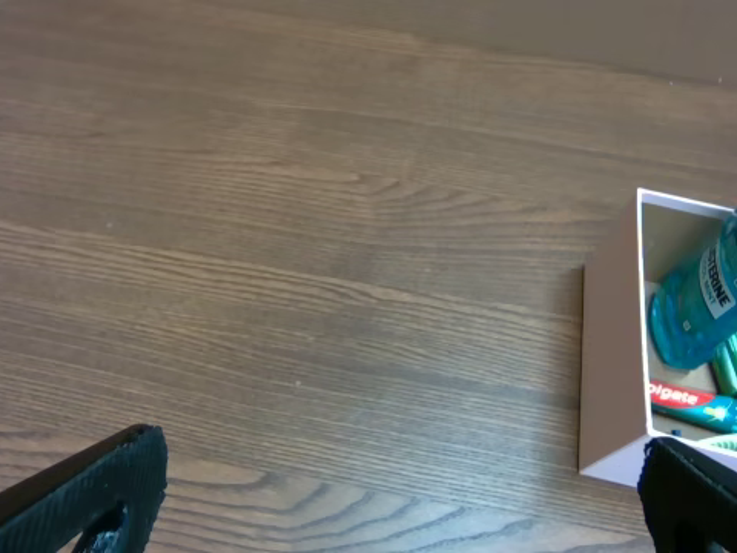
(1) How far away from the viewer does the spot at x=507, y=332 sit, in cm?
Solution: 40.0
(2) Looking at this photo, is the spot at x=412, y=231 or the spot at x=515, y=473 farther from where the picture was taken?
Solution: spot at x=412, y=231
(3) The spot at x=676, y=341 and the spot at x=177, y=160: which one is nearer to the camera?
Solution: spot at x=676, y=341
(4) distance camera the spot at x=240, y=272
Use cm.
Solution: 42.4
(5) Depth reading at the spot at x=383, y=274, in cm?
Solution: 42.6
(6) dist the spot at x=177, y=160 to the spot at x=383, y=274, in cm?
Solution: 23.3
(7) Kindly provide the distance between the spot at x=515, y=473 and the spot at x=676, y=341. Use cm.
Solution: 16.1
